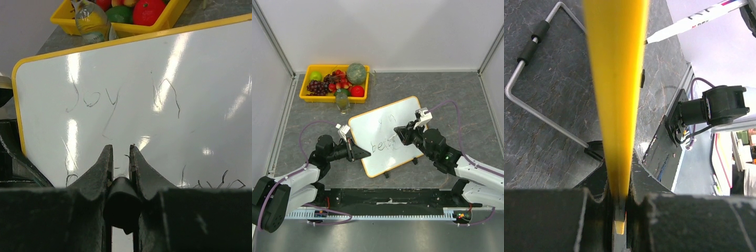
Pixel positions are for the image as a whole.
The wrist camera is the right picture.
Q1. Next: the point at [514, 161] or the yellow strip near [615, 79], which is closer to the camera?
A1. The yellow strip near [615, 79] is closer to the camera.

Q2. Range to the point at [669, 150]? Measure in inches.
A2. The depth is 18.2 inches.

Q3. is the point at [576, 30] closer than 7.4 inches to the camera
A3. no

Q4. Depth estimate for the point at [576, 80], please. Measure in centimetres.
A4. Somewhere near 25.3 centimetres.

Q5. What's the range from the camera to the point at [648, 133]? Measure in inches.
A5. The point at [648, 133] sits about 15.6 inches away.

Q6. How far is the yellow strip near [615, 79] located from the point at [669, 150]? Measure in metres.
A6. They're about 0.433 metres apart.

